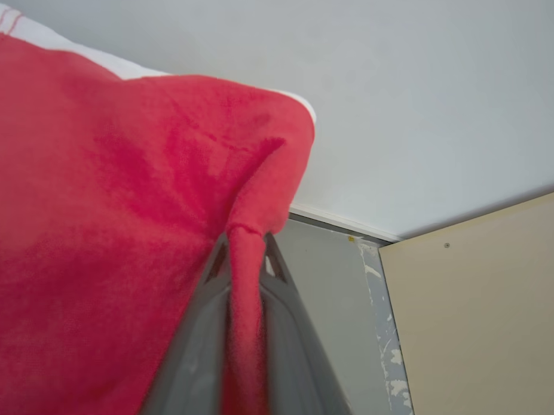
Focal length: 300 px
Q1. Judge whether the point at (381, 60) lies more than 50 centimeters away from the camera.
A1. No.

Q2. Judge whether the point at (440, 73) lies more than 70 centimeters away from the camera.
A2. No.

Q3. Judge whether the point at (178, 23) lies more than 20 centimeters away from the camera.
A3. Yes.

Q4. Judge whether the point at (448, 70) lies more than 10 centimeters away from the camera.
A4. Yes.

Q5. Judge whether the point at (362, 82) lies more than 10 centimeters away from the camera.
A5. Yes.

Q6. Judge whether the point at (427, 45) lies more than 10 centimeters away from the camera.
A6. Yes.

